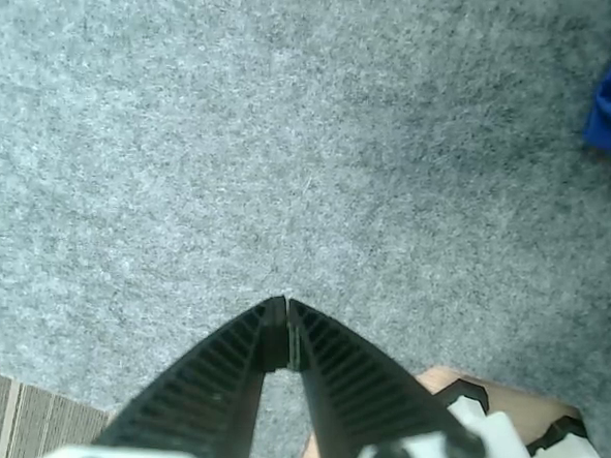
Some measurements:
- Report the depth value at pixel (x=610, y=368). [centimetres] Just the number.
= 21.1
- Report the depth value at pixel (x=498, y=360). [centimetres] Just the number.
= 21.3
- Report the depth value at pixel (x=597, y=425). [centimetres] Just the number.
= 21.8
